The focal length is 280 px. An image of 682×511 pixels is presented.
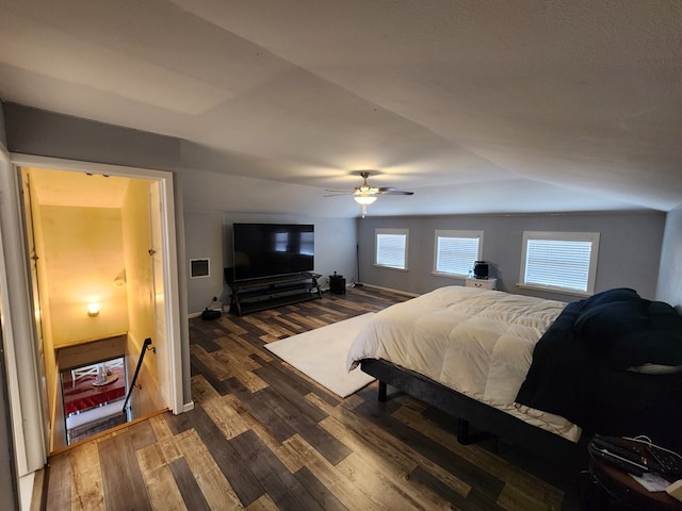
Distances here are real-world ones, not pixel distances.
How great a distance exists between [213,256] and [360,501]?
4748 millimetres

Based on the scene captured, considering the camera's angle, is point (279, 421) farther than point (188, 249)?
No

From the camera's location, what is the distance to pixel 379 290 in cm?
747

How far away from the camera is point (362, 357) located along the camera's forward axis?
8.92ft

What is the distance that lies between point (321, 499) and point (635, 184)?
3108mm

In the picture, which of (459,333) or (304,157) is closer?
(459,333)

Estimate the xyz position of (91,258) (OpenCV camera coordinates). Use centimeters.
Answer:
(-408, 4, 455)

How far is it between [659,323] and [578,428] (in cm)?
84

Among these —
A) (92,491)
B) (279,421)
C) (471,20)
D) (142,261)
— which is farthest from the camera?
(142,261)

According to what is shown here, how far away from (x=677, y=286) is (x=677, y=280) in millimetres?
83

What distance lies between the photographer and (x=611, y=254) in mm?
4348

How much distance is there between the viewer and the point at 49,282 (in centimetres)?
421

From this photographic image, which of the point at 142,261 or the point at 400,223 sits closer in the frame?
the point at 142,261

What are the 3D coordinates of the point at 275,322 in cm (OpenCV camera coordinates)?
(-117, 119, 500)

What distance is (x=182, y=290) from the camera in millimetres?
2496

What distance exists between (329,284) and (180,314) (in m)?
4.91

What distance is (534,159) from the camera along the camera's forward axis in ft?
6.27

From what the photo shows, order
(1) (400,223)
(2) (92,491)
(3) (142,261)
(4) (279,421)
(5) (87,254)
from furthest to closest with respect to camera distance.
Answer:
(1) (400,223)
(5) (87,254)
(3) (142,261)
(4) (279,421)
(2) (92,491)

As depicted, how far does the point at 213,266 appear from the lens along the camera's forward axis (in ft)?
17.8

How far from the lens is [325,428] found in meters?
2.38

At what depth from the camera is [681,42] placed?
0.48 meters

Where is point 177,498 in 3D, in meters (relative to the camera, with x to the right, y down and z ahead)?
(-1.04, 1.55, 1.77)

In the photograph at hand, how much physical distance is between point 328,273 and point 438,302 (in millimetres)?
4585
